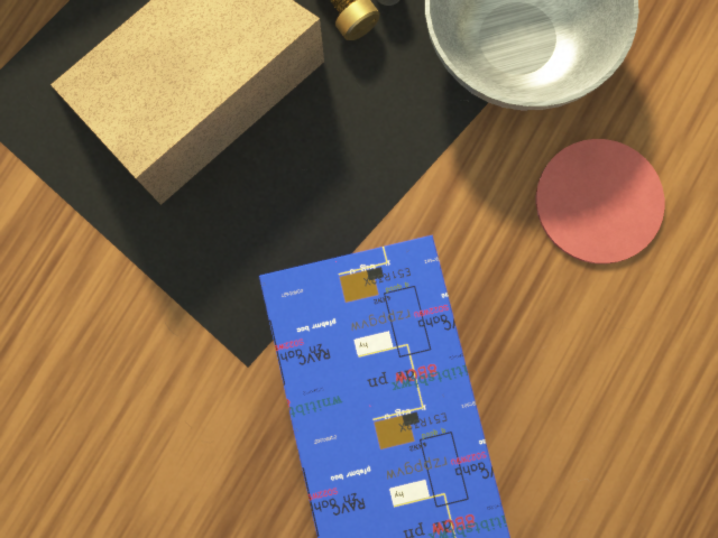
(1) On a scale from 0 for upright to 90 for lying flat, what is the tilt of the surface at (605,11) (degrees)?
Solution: 30 deg
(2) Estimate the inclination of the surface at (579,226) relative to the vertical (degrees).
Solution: 90 deg
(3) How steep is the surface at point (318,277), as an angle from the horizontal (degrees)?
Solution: 0 deg
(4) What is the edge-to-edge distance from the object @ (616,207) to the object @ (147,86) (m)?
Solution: 0.176 m
